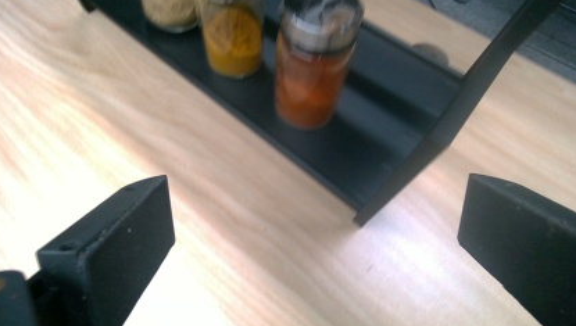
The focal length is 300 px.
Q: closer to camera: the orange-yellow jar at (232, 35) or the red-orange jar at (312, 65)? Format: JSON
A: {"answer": "red-orange jar"}
